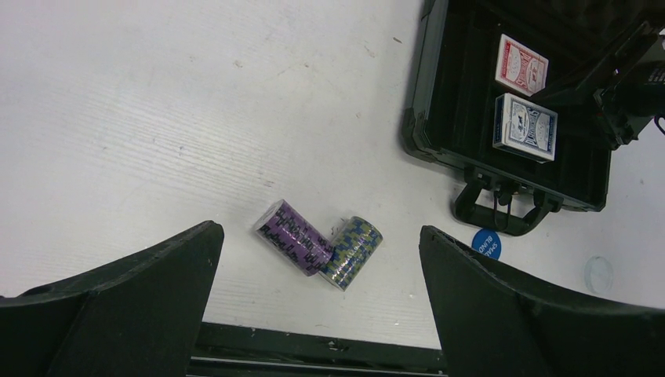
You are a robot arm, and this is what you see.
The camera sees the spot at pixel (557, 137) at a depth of 470 mm.
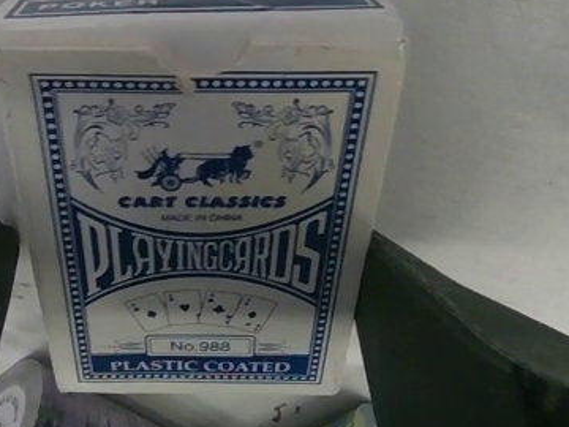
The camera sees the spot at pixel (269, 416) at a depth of 199 mm.
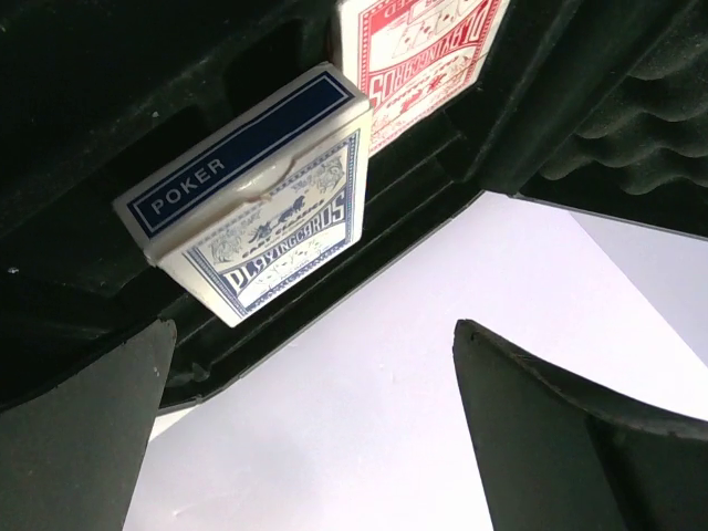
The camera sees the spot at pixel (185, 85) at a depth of 90 mm.
